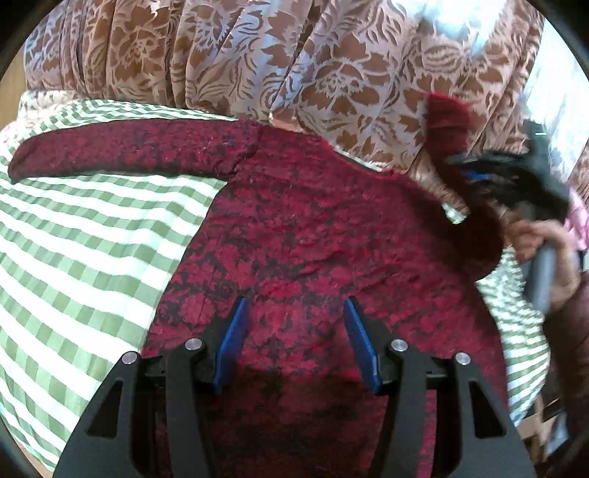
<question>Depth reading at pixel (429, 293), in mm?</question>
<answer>202 millimetres.</answer>
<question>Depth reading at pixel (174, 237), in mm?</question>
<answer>162 millimetres.</answer>
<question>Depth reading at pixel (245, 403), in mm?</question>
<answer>90 millimetres.</answer>
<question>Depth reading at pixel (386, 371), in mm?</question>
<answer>64 millimetres.</answer>
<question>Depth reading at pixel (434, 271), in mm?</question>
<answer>244 millimetres.</answer>
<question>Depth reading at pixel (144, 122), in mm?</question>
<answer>239 millimetres.</answer>
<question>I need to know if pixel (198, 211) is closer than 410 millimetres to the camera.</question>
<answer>Yes.</answer>
